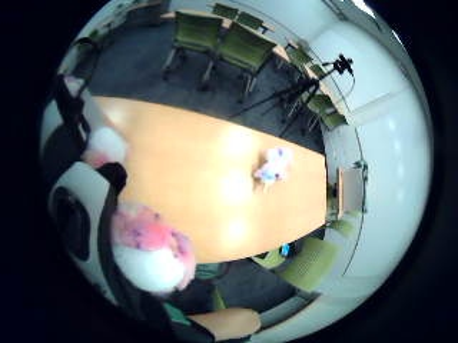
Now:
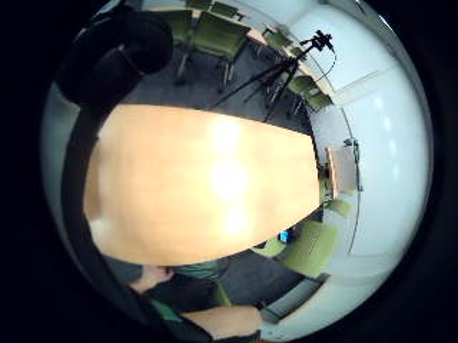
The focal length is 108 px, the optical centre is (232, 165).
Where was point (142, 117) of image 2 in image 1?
[179, 121]
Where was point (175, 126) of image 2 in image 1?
[209, 134]
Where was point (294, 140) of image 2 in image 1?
[307, 157]
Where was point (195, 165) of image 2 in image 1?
[223, 171]
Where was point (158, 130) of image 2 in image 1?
[194, 135]
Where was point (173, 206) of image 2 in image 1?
[200, 205]
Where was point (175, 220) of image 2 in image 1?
[199, 218]
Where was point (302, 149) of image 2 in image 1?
[314, 166]
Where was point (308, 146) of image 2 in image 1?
[320, 164]
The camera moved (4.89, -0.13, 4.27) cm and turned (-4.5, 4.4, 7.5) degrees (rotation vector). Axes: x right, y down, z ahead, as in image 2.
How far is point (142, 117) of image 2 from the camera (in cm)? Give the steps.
In image 1: (179, 121)
Lens distortion: too large to triangulate
Depth: about 22.0 cm
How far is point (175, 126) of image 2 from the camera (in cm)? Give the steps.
In image 1: (209, 134)
Lens distortion: too large to triangulate
Depth: about 26.3 cm
